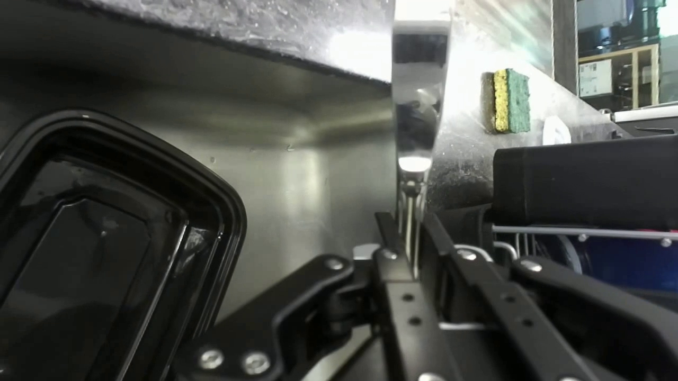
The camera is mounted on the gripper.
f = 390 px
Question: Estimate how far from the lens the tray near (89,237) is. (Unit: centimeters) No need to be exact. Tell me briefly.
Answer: It's 24 cm away.

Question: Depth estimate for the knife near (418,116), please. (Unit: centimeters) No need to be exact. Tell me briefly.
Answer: Somewhere near 14 cm.

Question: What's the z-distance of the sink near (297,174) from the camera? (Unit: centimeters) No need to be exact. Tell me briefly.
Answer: 37 cm, roughly.

